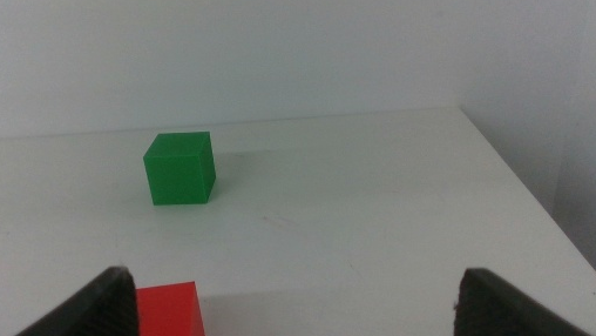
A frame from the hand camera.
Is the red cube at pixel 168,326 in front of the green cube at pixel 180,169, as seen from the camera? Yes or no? Yes.
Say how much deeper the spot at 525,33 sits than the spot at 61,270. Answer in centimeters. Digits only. 22.1
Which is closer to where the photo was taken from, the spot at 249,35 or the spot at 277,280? spot at 277,280
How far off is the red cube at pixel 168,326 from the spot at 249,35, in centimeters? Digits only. 40.7
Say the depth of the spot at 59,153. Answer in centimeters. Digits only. 59.7
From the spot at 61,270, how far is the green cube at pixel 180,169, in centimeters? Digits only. 12.7
